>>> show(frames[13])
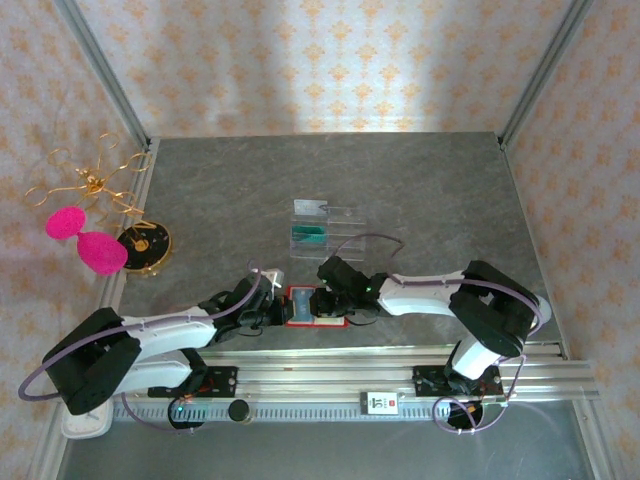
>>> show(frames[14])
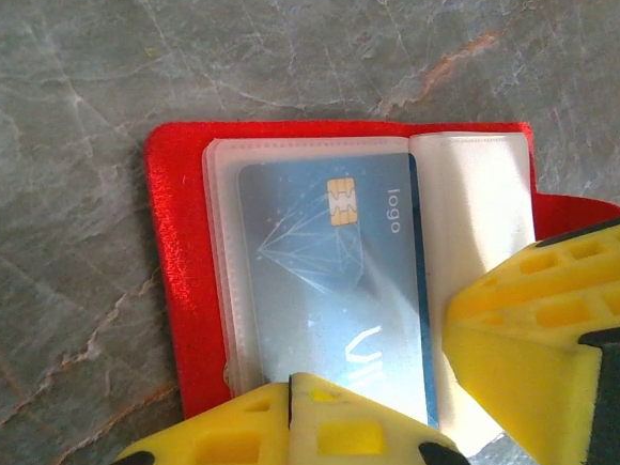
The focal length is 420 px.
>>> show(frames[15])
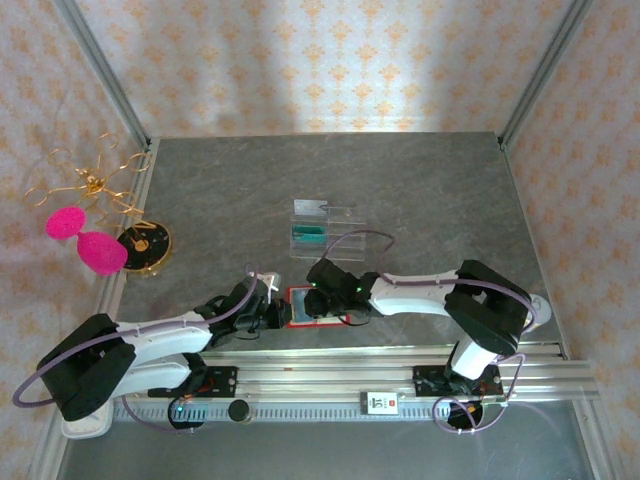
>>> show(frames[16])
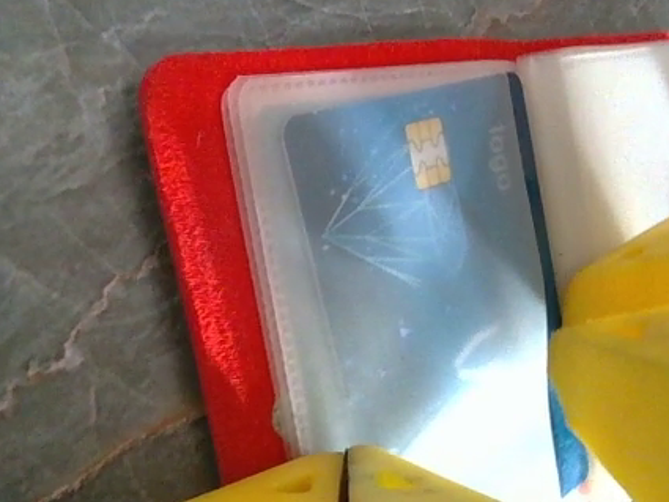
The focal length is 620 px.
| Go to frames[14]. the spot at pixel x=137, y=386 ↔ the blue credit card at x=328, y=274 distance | 4.8 cm |
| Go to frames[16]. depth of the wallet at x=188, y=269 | 8.4 cm |
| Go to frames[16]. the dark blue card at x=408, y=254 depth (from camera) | 10.2 cm |
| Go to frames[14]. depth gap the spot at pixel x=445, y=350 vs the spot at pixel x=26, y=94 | 4.5 cm |
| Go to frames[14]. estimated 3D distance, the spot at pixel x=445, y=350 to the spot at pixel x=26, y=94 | 11.5 cm |
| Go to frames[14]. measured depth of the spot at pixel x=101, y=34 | 8.1 cm |
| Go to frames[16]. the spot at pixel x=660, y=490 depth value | 9.0 cm |
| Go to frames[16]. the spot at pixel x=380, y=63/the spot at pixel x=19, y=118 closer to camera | the spot at pixel x=19, y=118 |
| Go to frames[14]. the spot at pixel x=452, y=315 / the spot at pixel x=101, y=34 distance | 11.0 cm |
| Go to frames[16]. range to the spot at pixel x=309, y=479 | 8.0 cm |
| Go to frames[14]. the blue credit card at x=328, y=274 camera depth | 10.0 cm |
